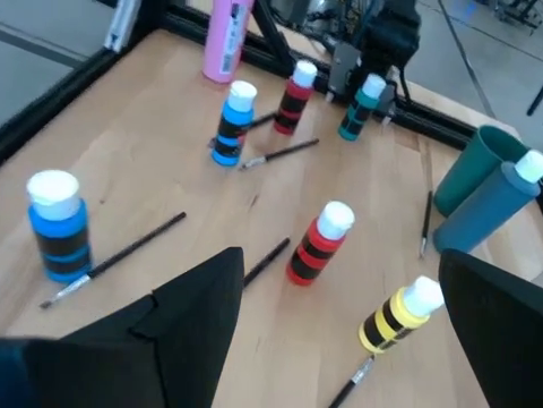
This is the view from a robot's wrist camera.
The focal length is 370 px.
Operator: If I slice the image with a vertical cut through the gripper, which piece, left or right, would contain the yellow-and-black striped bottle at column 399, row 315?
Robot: right
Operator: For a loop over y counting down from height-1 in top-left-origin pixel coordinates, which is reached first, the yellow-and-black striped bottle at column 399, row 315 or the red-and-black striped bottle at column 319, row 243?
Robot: the yellow-and-black striped bottle
